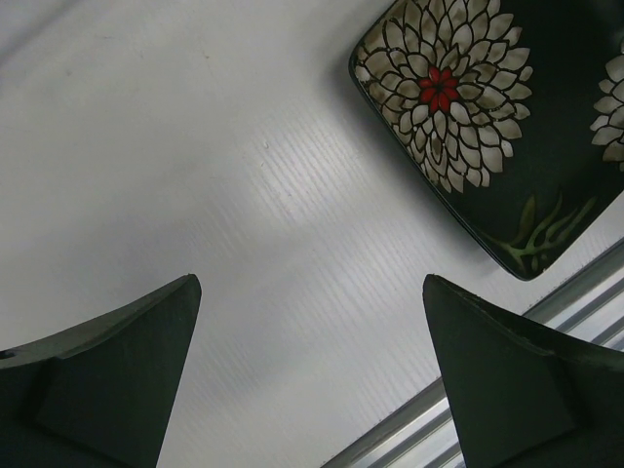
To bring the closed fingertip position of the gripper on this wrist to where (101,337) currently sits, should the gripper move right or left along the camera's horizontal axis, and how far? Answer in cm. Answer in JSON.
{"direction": "left", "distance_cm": 4.6}

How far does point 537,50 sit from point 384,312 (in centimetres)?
20.6

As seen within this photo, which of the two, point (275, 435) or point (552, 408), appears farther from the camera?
point (275, 435)

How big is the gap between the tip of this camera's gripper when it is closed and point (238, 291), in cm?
11.4

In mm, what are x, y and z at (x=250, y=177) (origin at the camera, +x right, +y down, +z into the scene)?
(-41, -40, 245)

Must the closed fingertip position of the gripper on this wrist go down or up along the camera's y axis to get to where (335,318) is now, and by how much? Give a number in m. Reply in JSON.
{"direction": "down", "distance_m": 0.037}

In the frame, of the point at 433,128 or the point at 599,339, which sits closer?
the point at 433,128

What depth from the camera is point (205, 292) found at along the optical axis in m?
0.247

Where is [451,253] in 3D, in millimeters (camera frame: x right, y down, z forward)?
(100, 9, 278)

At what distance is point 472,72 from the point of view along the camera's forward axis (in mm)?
247

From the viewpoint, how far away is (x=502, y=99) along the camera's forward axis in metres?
0.254

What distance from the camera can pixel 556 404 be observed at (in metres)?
0.068

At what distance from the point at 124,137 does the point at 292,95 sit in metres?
0.106

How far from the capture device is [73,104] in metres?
0.220

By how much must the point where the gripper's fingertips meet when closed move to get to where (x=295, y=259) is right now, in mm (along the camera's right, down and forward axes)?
(-11, -4, 107)

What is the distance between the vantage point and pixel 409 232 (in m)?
0.270

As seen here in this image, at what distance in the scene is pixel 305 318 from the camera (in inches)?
10.31

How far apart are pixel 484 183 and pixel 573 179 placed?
0.224 feet

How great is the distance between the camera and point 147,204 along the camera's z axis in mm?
234

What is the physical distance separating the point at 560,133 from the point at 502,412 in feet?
0.803

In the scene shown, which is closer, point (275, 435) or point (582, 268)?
point (275, 435)

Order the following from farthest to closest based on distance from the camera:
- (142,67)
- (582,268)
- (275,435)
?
(582,268)
(275,435)
(142,67)

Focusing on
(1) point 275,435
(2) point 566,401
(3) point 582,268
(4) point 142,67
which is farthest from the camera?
(3) point 582,268

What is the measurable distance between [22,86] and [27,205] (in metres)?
0.067

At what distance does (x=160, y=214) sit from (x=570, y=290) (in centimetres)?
31.2

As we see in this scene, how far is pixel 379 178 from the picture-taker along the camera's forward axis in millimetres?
262

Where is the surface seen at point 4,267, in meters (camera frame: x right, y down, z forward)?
(-0.182, 0.016, 0.222)
